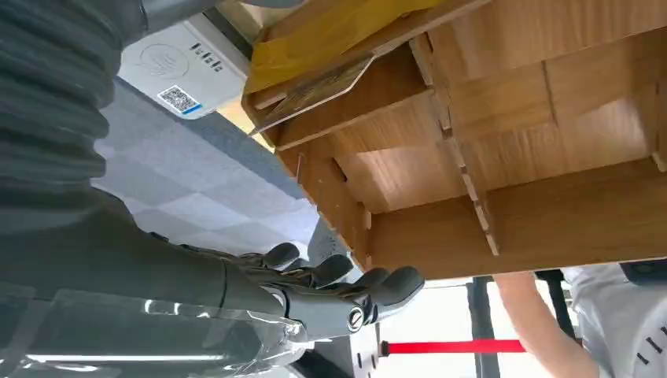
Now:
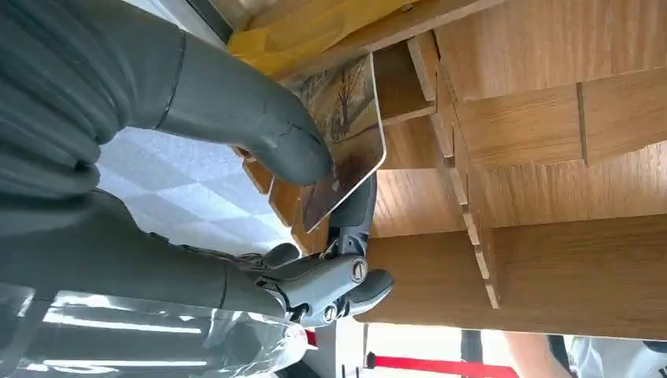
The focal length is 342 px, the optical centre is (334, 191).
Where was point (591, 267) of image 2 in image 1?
[570, 212]
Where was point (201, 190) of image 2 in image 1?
[202, 199]
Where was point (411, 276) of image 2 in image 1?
[422, 240]
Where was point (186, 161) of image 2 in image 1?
[184, 173]
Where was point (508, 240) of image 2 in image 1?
[501, 199]
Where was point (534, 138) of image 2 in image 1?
[513, 108]
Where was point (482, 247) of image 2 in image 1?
[480, 203]
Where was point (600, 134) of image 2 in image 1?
[565, 100]
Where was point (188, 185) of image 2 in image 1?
[188, 196]
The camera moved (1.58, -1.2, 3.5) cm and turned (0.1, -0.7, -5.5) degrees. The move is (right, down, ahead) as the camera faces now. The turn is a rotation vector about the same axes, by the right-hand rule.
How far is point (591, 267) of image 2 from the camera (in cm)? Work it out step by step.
Match in image 1: (570, 212)
Lens distortion: small
Corrected for the turn = (570, 212) rotated by (-0.1, 0.7, 5.5) degrees = (573, 236)
Parallax in y = 236 - 267 = -31 px
Pixels from centre = 236 - 191 = 45 px
Depth = (focal length * move down - pixels from centre * move ahead) / parallax = (342 * (-1.2) - 45 * 3.5) / (-31) = (-410.4 - 157.5) / (-31) = -567.9 / (-31) = 18.3 cm
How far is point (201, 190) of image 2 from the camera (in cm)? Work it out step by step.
Match in image 1: (202, 199)
Lens distortion: small
Corrected for the turn = (202, 199) rotated by (-0.1, 0.7, 5.5) degrees = (207, 187)
Parallax in x = 207 - 201 = 6 px, too small to triangulate
Depth by eye ~ 213.6 cm
